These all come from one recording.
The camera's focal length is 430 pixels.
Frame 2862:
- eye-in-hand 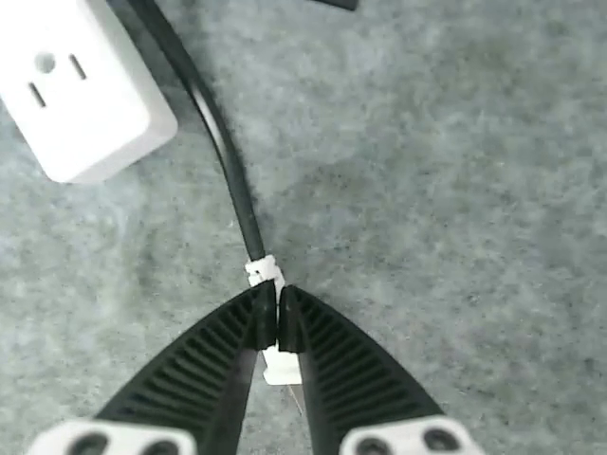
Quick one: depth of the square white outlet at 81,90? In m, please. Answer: 0.099
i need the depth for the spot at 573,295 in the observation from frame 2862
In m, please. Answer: 0.135
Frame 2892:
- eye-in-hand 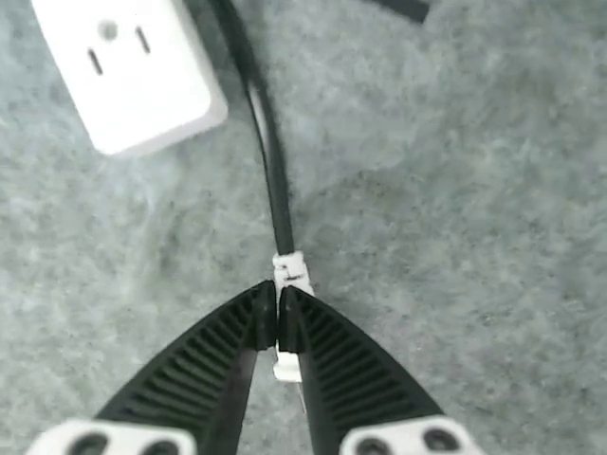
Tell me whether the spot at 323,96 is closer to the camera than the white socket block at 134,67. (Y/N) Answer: N
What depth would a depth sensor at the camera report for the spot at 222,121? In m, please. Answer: 0.112
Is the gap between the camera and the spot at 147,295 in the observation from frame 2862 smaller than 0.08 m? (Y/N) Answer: N
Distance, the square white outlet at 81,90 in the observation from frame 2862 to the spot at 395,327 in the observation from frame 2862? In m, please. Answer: 0.110
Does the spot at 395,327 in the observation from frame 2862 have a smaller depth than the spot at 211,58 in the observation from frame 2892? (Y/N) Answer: N
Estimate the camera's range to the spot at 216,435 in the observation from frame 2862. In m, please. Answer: 0.080
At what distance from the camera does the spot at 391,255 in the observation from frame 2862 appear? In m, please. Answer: 0.132
